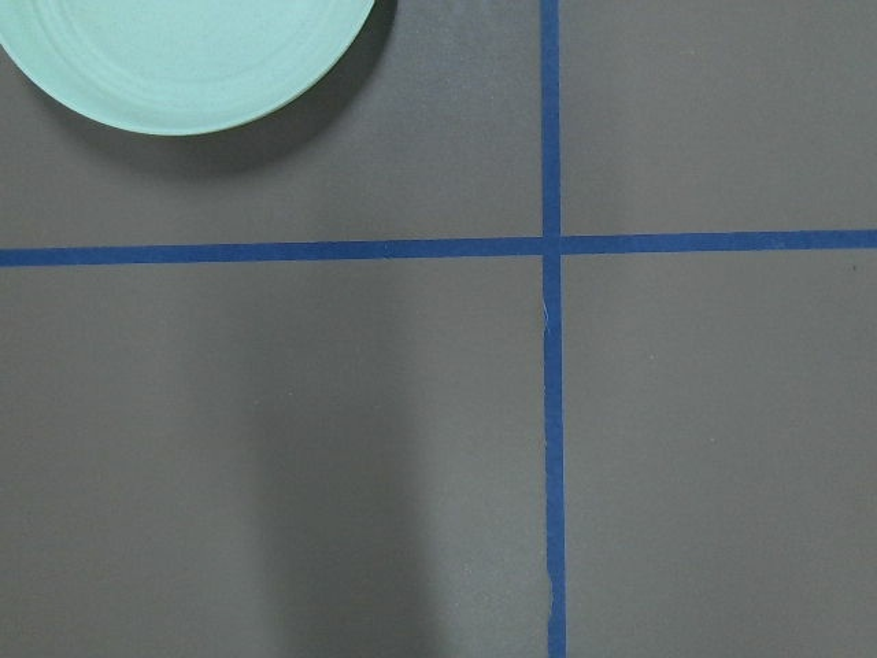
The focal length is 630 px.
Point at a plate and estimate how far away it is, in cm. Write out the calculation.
Location: (156, 67)
Edges: (19, 67), (330, 67)
Span in pixels = 330 - 19 = 311 px
Actual span ≈ 16.6 cm
Distance from the camera = focal length * actual span / span in pixels = 630 * 16.6 / 311 = 33.6 cm
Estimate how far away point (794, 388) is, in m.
0.354
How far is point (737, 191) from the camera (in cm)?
35.3
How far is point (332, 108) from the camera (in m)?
0.360
